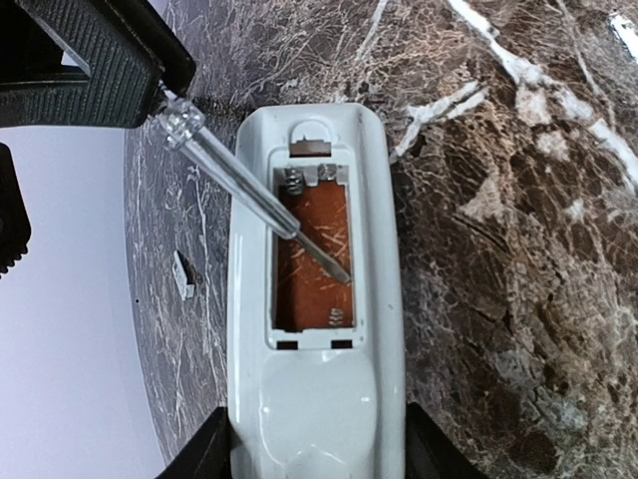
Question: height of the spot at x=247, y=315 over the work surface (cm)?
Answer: About 6.1 cm

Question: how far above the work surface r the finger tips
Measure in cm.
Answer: About 4.4 cm

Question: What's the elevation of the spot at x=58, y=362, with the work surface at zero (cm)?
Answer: About 14.6 cm

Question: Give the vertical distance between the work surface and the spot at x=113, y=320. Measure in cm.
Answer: About 3.2 cm

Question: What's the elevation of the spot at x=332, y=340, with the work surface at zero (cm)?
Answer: About 4.7 cm

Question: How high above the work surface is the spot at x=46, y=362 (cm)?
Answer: About 16.9 cm

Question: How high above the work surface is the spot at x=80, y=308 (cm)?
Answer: About 9.1 cm

